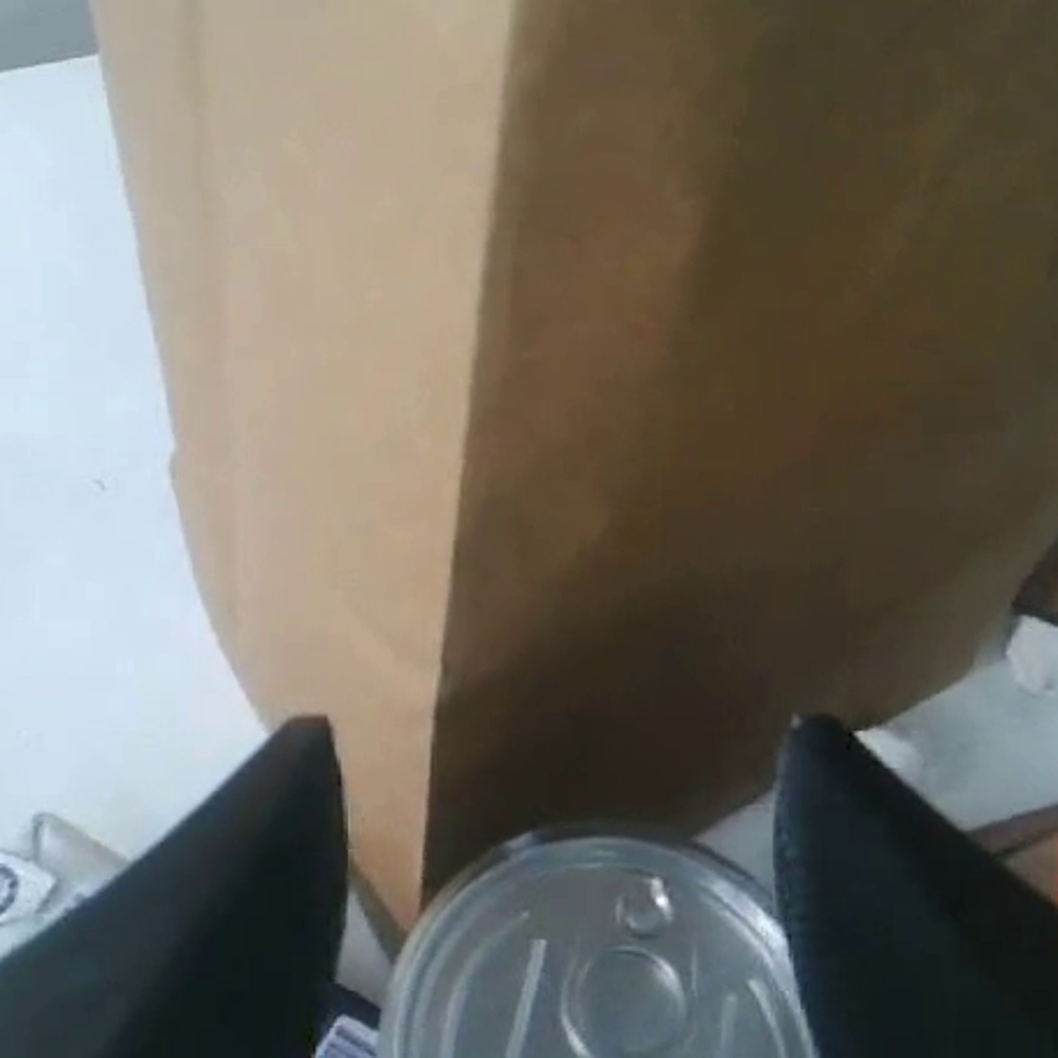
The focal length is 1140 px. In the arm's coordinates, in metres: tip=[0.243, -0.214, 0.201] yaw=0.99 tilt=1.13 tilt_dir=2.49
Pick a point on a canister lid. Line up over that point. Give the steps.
Canister lid: at (609, 975)
Spot straight below the gripper: (483, 1048)
Offset right in the image ~ 0.019 m
Offset up in the image ~ 0.013 m
Image right, in the arm's axes = (cos(yaw), sin(yaw)) = (cos(0.99), sin(0.99)) = (0.549, 0.836)
Image up, in the arm's axes = (-sin(yaw), cos(yaw)) = (-0.836, 0.549)
Move = offset right * image right + offset up * image up = 0.019 * (0.549, 0.836) + 0.013 * (-0.836, 0.549) = (0.000, 0.023) m
Goal = tip + move = (0.243, -0.214) + (0.000, 0.023) = (0.243, -0.191) m
Length of the move = sqrt(0.000**2 + 0.023**2) = 0.023 m
Lined up before moving (within 0.02 m)? 0.023 >= 0.02, so no
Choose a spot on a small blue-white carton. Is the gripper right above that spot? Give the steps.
Small blue-white carton: at (5, 880)
Spot straight below the gripper: (483, 1048)
Offset right in the image ~ -0.100 m
Offset up in the image ~ 0.055 m
Image right, in the arm's axes = (cos(yaw), sin(yaw)) = (cos(0.99), sin(0.99)) = (0.549, 0.836)
Image up, in the arm's axes = (-sin(yaw), cos(yaw)) = (-0.836, 0.549)
Move = offset right * image right + offset up * image up = -0.100 * (0.549, 0.836) + 0.055 * (-0.836, 0.549) = (-0.101, -0.053) m
Goal = tip + move = (0.243, -0.214) + (-0.101, -0.053) = (0.142, -0.267) m
Length of the move = sqrt((-0.101)**2 + (-0.053)**2) = 0.114 m
Lined up (within 0.02 m)? 0.114 >= 0.02, so no
